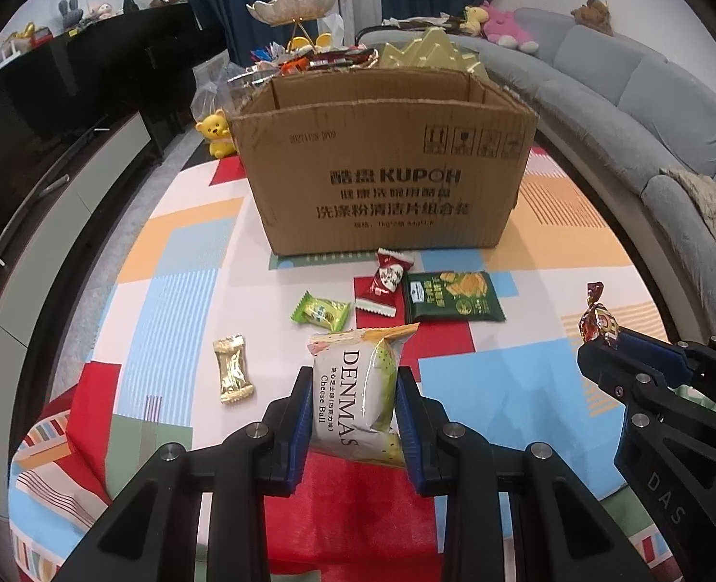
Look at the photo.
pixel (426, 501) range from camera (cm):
16.6
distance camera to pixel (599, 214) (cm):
33.3
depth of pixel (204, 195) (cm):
39.2
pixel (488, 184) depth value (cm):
22.3
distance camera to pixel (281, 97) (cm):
27.7
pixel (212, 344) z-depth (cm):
24.9
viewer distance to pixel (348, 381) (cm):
9.9
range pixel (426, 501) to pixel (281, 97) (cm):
40.8
